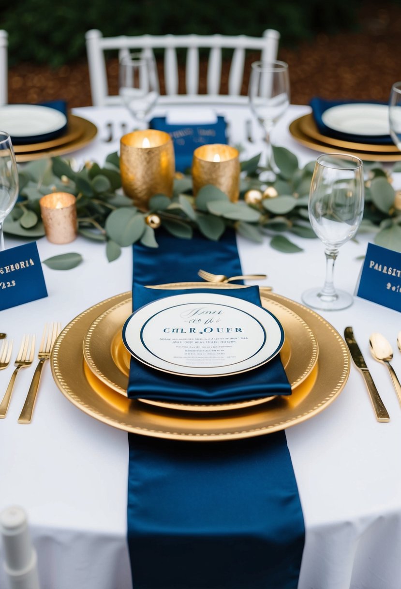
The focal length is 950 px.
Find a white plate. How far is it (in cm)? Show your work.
Location: (202, 335)
Edge pixels: (122, 334), (283, 336)
Span in the image = √((283 - 122)² + (336 - 334)²) = 161 px
Real span ≈ 18.6 cm
Distance = focal length × real span / span in the image = 950 × 18.6 / 161 = 109.8 cm
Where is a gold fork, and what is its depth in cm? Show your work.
Location: (36, 379)
Edge pixels: (23, 423), (54, 322)
Span in the image = √((54 - 23)² + (423 - 322)²) = 106 px
Real span ≈ 12.8 cm
Distance = focal length × real span / span in the image = 950 × 12.8 / 106 = 114.7 cm
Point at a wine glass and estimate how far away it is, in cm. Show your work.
Location: (334, 219)
Edge pixels: (327, 310), (340, 154)
Span in the image = √((340 - 327)² + (310 - 154)²) = 157 px
Real span ≈ 20.2 cm
Distance = focal length × real span / span in the image = 950 × 20.2 / 157 = 122.2 cm
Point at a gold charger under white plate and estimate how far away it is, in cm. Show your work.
Location: (201, 422)
Edge pixels: (55, 381), (342, 386)
Span in the image = √((342 - 55)² + (386 - 381)²) = 287 px
Real span ≈ 31.3 cm
Distance = focal length × real span / span in the image = 950 × 31.3 / 287 = 103.6 cm
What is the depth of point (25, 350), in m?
1.169
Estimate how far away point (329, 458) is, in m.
1.019
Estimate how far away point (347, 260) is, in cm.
145.0
